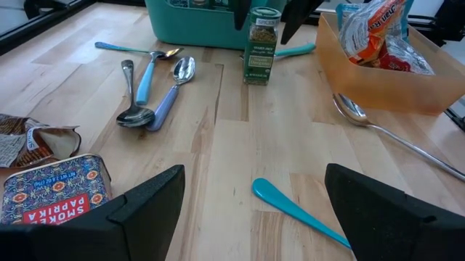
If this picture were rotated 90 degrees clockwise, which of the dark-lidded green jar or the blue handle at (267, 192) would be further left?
The blue handle

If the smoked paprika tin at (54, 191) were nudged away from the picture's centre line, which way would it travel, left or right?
Left

